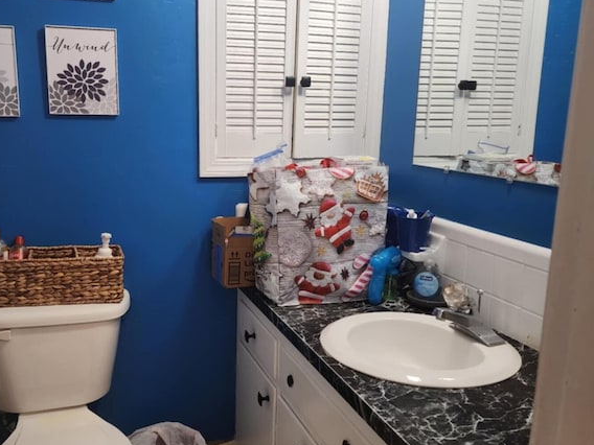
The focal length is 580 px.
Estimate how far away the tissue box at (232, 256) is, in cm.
193.6
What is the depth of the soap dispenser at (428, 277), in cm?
170.4
